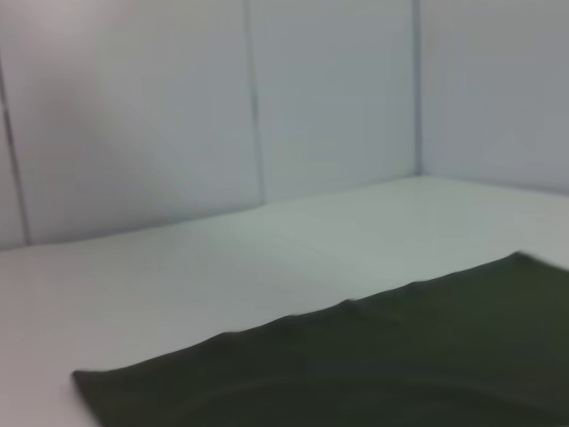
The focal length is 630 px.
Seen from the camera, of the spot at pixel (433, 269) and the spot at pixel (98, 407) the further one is the spot at pixel (433, 269).
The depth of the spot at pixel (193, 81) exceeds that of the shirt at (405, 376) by 52.0 centimeters.
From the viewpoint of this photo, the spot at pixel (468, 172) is 122.9 centimeters away.
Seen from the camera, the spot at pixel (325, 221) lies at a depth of 97.5 centimeters.
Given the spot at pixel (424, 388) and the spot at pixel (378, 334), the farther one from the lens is the spot at pixel (378, 334).
